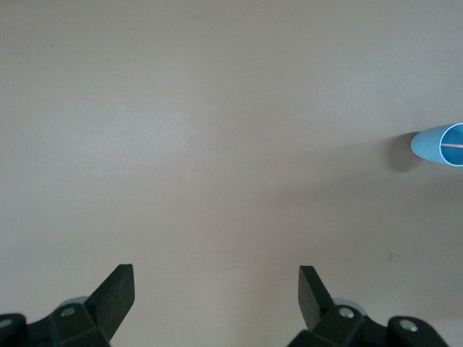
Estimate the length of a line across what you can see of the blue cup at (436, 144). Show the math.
Actual size ≈ 6.6 cm
Endpoints: (436, 127), (436, 162)
Size in pixels = 162 − 127 = 35 px
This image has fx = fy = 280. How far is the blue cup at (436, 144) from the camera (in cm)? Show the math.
Distance from the camera = focal length × actual size / size in pixels = 280 × 6.6 / 35 = 52.8 cm
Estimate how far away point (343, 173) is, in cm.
60.8
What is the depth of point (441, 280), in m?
0.638
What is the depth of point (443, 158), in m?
0.508
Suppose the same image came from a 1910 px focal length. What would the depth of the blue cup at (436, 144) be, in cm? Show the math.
Distance from the camera = focal length × actual size / size in pixels = 1910 × 6.6 / 35 = 360.2 cm
